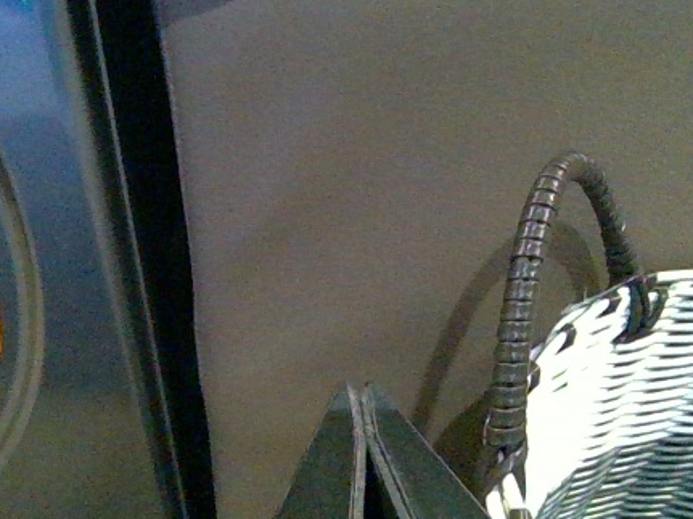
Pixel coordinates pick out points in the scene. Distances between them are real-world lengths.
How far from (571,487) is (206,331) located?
0.694 feet

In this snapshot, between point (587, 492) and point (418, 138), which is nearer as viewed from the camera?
point (418, 138)

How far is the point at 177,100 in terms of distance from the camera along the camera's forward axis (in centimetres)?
28.7

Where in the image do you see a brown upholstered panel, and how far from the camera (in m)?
(447, 116), 0.288 m

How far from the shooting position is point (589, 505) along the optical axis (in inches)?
15.02

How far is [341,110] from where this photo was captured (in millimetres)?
285

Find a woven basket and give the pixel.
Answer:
(672, 423)

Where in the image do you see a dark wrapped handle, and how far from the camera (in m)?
(529, 280), 0.203 m

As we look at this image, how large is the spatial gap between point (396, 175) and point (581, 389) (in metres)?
0.124

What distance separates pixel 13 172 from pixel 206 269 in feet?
0.339

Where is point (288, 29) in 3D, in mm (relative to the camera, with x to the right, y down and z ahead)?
(-25, -97, 268)

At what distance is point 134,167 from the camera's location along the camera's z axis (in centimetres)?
30.2

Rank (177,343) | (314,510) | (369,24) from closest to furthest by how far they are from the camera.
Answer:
(314,510) → (369,24) → (177,343)

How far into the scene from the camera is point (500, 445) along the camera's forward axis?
20.4 cm

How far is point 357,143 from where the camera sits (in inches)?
11.50

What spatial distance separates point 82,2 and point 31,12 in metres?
0.021

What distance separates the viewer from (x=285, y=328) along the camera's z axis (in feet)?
1.112

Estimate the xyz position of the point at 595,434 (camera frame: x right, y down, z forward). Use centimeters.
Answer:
(12.4, 8.8, 33.2)

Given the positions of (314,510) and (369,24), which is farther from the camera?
(369,24)

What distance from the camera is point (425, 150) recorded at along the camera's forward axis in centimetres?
29.5
